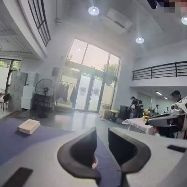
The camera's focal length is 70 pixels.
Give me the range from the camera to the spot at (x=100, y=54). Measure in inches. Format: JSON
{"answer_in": 167.0}
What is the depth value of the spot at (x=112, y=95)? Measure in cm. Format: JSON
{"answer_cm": 461.8}
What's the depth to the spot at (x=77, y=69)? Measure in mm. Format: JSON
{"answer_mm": 3800}
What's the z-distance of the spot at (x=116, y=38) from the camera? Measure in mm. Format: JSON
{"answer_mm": 3670}
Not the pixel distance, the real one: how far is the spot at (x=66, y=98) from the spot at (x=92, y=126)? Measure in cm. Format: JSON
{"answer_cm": 188.2}
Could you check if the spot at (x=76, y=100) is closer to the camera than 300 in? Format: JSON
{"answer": true}
